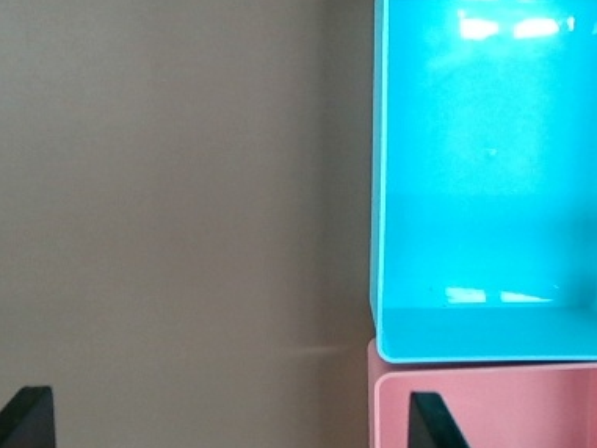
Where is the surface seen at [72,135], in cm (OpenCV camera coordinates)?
(-20.9, -8.2, 55.0)

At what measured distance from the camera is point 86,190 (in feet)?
1.840

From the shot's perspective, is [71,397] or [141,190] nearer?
[141,190]

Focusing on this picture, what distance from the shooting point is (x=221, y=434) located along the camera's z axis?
0.614 meters

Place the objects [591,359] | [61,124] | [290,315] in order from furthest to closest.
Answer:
[290,315] > [61,124] > [591,359]

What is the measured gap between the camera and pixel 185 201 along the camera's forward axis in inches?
22.30

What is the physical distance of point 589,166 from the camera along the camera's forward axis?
0.575m

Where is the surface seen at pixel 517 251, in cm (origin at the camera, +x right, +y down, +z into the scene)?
(20.9, 2.5, 58.9)

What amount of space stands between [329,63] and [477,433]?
1.280ft

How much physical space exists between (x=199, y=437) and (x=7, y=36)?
426 millimetres

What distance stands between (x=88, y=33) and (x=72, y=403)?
0.358 meters

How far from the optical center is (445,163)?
0.569 meters

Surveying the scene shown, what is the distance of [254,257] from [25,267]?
219 mm

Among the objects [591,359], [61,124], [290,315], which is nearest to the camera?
[591,359]

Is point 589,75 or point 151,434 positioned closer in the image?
point 589,75

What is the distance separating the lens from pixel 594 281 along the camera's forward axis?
0.597m

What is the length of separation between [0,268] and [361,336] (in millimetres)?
353

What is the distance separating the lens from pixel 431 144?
0.565 meters

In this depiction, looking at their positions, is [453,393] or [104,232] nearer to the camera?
[104,232]

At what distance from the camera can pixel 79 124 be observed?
548mm

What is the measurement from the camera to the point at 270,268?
583 millimetres

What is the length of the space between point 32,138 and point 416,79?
359mm

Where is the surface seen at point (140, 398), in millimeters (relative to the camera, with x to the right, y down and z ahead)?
(-157, 172, 604)
